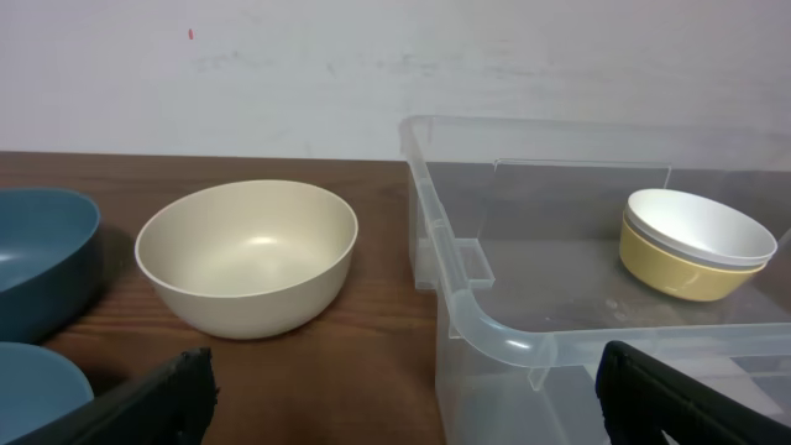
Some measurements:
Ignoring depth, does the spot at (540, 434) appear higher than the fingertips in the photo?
No.
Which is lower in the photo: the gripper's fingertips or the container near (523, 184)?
The gripper's fingertips are lower in the photo.
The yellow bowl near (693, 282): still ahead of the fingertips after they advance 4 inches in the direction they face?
Yes
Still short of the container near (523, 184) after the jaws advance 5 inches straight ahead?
Yes
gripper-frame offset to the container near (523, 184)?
In the end effector's own frame, reaching the container near (523, 184) takes a move of 4.8 inches to the right, 2.6 inches down and 11.7 inches forward.
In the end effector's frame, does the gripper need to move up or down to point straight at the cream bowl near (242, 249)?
In the gripper frame, the vertical direction toward the cream bowl near (242, 249) is down.
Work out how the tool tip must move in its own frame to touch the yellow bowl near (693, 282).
The gripper should go 9.7 inches to the right, 4.6 inches down and 8.1 inches forward.
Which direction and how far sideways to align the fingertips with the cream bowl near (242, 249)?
Just about 5.7 inches to the left.
